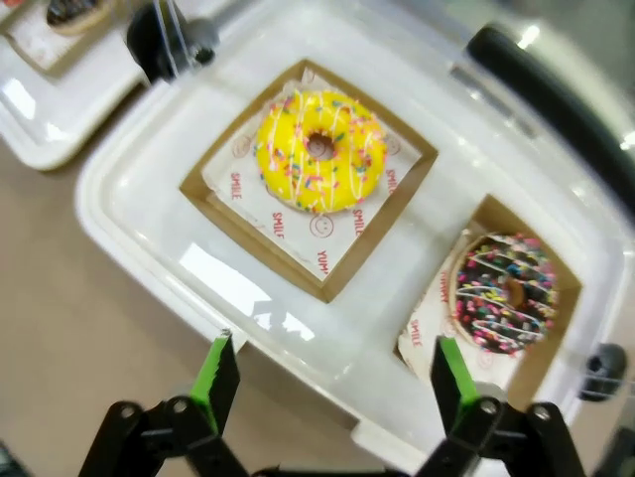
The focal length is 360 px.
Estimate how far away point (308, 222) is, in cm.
26.3
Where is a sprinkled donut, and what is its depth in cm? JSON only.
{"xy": [503, 295], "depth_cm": 23.5}
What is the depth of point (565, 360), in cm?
26.6
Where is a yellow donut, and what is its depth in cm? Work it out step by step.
Pixel: (312, 184)
Opposite edges: (255, 152), (386, 152)
Size in the image = 386 - 255 = 131 px
Actual size ≈ 9.2 cm
Depth = focal length × actual size / size in the image = 360 × 9.2 / 131 = 25.3 cm
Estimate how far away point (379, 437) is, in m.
0.231
